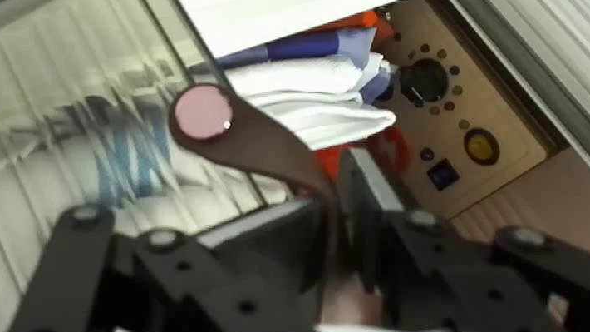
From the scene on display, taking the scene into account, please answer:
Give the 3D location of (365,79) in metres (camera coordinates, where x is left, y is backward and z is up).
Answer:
(-0.042, -0.379, 0.053)

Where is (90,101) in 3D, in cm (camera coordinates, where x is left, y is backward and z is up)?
(8.1, -23.1, 2.5)

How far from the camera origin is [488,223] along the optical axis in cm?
41.9

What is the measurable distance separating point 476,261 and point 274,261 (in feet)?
0.123

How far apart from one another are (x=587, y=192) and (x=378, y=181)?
0.246 metres

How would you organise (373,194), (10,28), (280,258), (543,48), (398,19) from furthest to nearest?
(398,19) → (543,48) → (10,28) → (373,194) → (280,258)

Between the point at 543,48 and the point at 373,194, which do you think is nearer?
the point at 373,194

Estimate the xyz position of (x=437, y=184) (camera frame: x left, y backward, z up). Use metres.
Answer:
(-0.091, -0.414, -0.011)

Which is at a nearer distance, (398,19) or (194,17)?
(194,17)

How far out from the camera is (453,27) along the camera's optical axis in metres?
0.354

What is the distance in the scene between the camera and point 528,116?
1.154 ft

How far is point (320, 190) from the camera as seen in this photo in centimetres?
14.5

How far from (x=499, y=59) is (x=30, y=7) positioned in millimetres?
240

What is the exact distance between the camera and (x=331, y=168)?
0.357m

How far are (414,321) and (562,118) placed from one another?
23.7cm

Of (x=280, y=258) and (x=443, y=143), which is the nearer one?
(x=280, y=258)

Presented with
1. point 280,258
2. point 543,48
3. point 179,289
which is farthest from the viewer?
point 543,48

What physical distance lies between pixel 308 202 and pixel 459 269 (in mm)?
41

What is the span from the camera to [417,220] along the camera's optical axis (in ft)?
0.442

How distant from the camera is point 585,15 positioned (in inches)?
12.24

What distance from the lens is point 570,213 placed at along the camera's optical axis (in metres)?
0.374

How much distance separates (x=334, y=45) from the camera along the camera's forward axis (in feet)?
1.119
